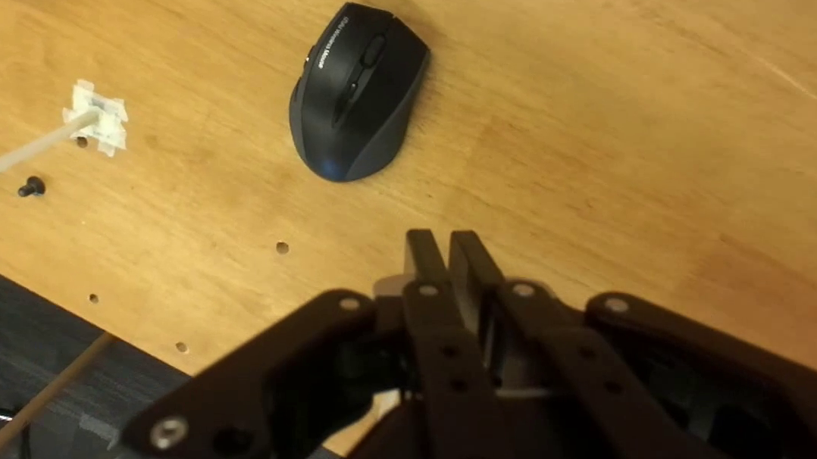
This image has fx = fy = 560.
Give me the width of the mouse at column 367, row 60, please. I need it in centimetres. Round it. 7 cm
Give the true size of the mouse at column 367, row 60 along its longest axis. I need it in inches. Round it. 4 in
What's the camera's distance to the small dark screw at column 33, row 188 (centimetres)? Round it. 42 cm
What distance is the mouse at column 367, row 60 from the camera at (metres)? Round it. 0.31 m
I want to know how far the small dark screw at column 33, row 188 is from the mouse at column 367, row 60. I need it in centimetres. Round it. 28 cm
